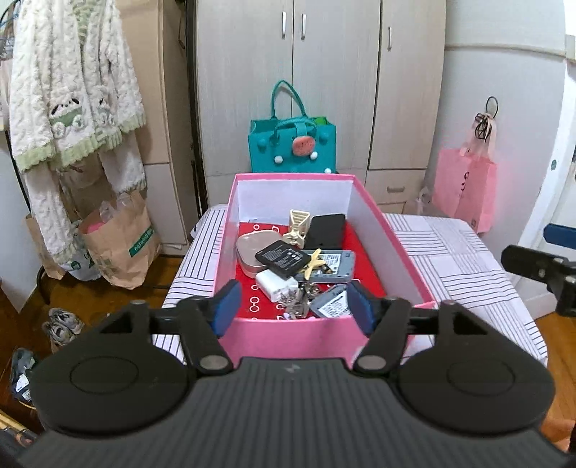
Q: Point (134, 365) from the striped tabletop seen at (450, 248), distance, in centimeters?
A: roughly 54.5 centimeters
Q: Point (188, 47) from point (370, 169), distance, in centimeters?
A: roughly 93.8 centimeters
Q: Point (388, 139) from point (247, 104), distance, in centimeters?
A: roughly 62.3 centimeters
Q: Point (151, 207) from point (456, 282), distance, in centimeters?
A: roughly 127.8 centimeters
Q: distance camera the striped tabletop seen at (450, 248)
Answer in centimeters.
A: roughly 46.6 centimeters
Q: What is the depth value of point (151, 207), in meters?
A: roughly 1.198 meters
